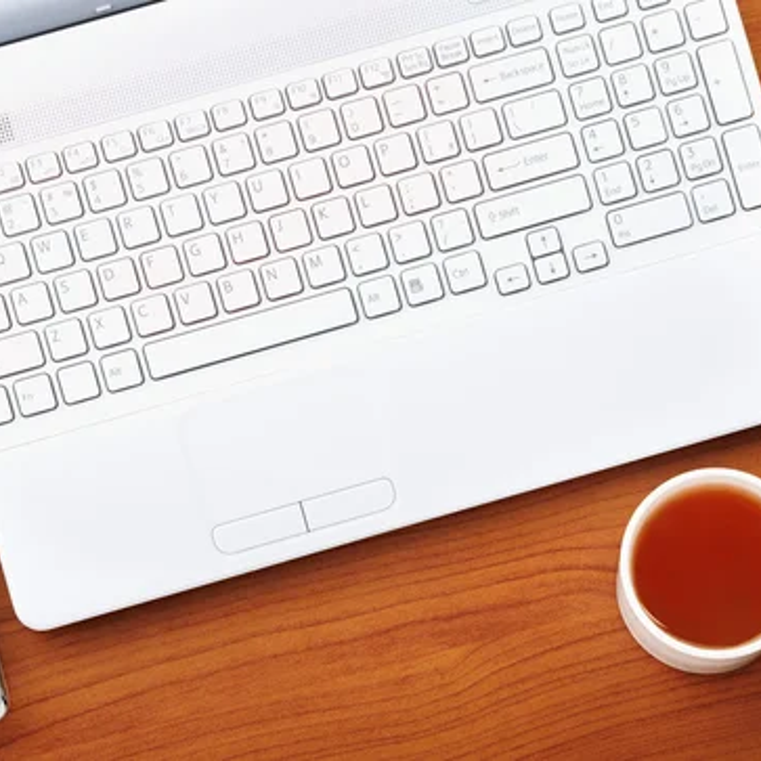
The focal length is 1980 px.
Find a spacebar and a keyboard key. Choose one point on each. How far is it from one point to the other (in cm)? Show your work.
Spacebar: pixel (250, 334), depth ≈ 88.7 cm
Keyboard key: pixel (533, 208), depth ≈ 88.6 cm
Difference across the image ≈ 13.9 cm
Depth difference = 88.7 - 88.6 = 0.1 cm
Total distance = √(difference across the image² + depth difference²) = √(13.9² + 0.1²) = 13.9 cm
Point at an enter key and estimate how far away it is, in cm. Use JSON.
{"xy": [531, 162], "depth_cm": 88.7}
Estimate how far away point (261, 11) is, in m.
0.896
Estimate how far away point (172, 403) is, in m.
0.887
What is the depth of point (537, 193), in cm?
88.7
